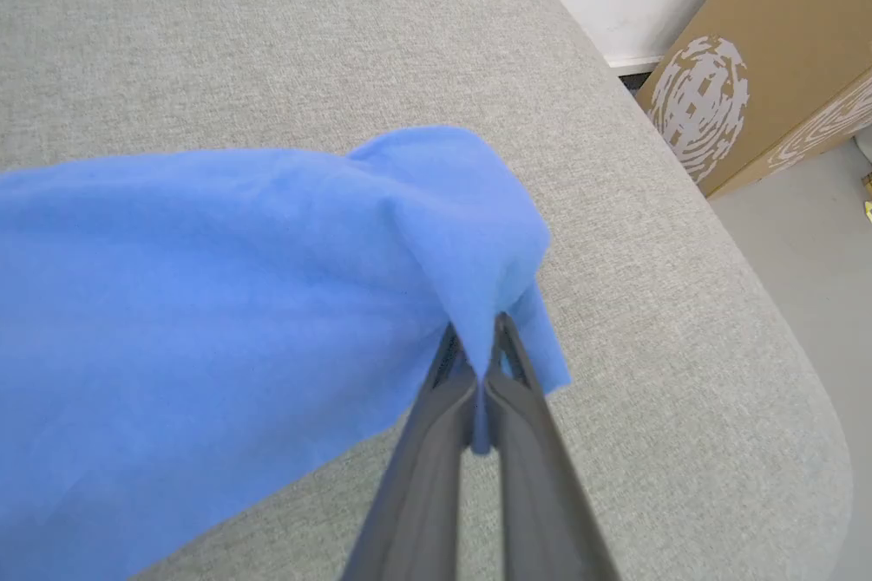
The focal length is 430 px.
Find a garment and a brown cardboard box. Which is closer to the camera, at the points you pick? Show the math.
Garment: pixel (196, 302), depth ≈ 13.9 cm
Brown cardboard box: pixel (817, 37), depth ≈ 56.3 cm
Compare the depths: 13.9 < 56.3
Closer: garment
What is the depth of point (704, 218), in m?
0.249
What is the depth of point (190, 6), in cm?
20.5
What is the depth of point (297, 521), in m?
0.132
